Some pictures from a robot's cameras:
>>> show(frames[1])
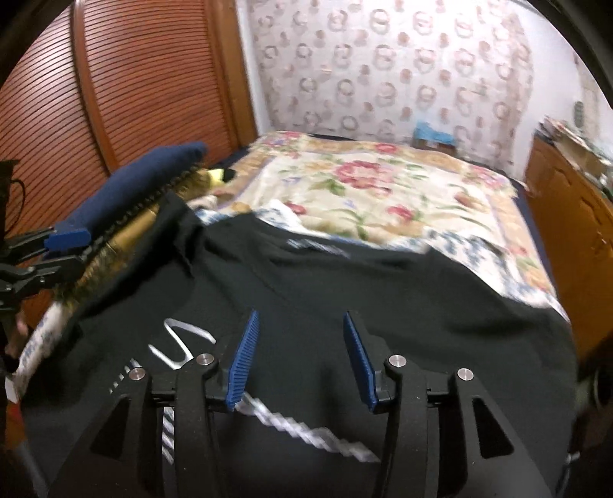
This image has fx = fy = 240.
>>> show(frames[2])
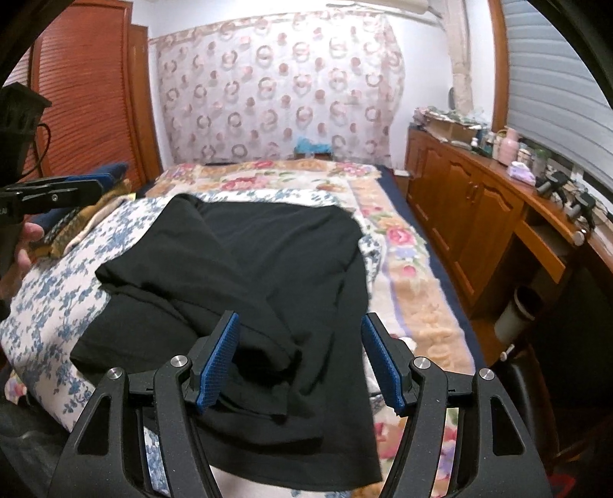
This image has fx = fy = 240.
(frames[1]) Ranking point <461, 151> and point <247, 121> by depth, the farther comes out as point <247, 121>.
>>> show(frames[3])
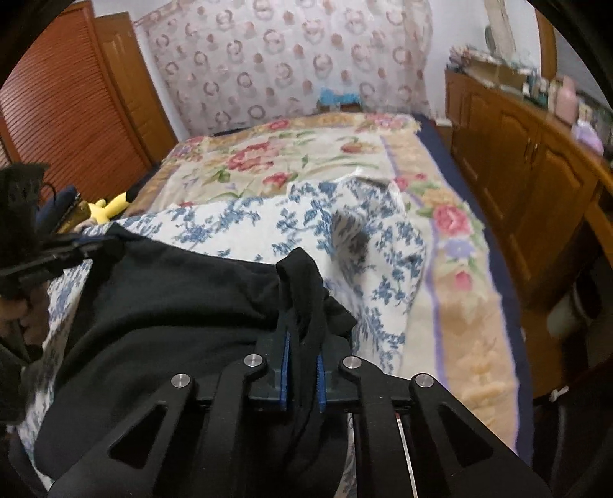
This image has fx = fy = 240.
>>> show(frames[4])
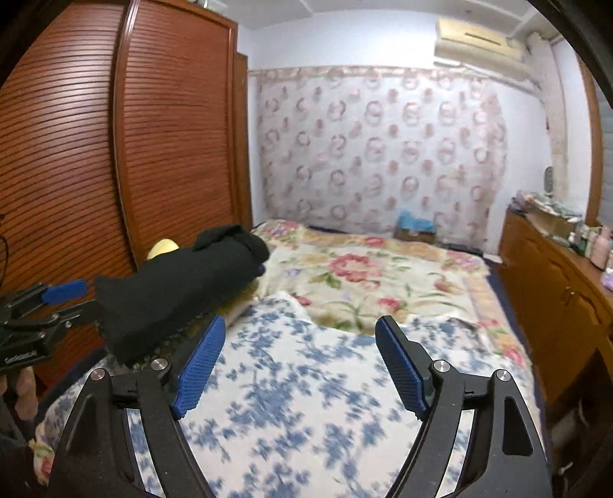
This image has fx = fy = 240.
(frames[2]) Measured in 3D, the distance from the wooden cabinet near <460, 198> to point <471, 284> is 50 cm.
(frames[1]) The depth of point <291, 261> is 23 cm.
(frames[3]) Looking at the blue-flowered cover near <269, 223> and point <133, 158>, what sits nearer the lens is the blue-flowered cover near <269, 223>.
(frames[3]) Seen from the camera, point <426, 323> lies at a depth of 36 cm.
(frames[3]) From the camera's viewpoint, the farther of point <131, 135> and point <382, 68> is point <382, 68>.
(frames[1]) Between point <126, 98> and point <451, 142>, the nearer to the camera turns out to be point <126, 98>.
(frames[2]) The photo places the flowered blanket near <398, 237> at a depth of 77 cm.
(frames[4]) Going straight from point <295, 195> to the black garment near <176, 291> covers 200 cm.
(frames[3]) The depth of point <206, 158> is 111 cm.
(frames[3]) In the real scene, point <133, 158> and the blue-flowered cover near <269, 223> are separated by 135 cm, point to point.
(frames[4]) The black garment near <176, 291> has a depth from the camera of 30 cm.
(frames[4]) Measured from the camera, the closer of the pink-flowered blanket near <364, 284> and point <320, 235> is the pink-flowered blanket near <364, 284>.
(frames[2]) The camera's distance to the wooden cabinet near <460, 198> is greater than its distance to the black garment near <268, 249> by 86 cm.
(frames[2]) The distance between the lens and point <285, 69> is 157 cm.
